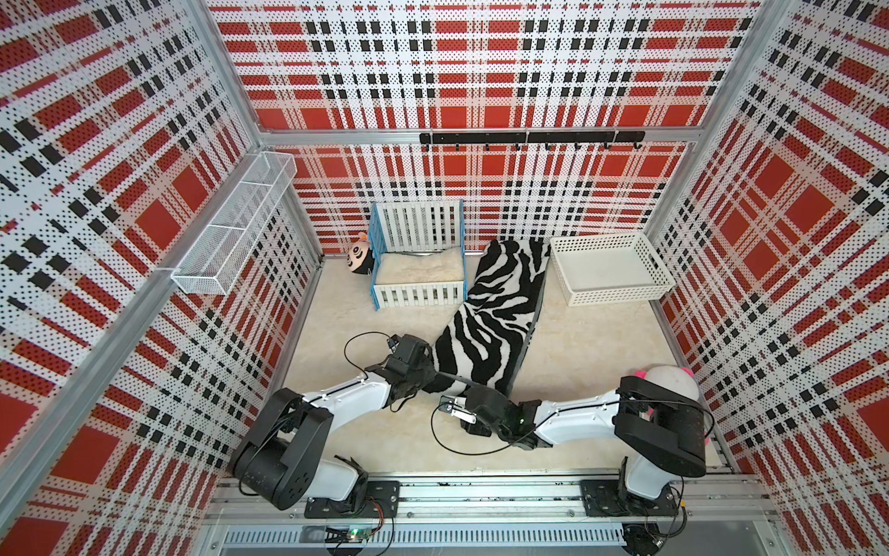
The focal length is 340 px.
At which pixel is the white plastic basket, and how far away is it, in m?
(632, 274), 1.182 m
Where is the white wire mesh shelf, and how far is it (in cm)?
(241, 229), 71.0 cm
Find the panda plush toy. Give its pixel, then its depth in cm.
(359, 258), 111.2 cm
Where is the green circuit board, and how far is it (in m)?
(333, 534), 0.735 m
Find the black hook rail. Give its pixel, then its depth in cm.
(609, 138), 89.9 cm
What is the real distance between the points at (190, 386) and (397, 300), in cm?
53.6
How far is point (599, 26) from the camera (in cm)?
74.2
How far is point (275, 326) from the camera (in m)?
1.024
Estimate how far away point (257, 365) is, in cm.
92.8
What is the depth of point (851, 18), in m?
0.584
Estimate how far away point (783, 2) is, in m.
0.694
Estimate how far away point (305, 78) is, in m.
0.818
